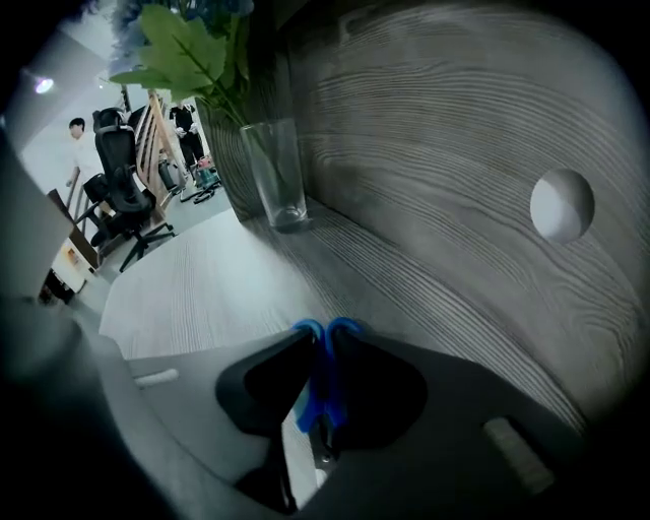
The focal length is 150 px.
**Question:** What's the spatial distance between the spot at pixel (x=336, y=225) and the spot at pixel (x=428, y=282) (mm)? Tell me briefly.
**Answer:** The distance is about 131 millimeters.

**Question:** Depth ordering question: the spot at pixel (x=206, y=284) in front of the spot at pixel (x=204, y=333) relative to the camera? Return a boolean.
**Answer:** false

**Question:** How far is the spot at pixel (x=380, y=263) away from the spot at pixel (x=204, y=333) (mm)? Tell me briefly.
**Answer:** Looks like 187 millimeters.

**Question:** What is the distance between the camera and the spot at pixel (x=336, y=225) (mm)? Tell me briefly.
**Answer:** The depth is 208 millimeters.

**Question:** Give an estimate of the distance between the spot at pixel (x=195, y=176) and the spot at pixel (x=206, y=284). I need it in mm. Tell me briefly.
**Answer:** Somewhere around 2630 millimeters.

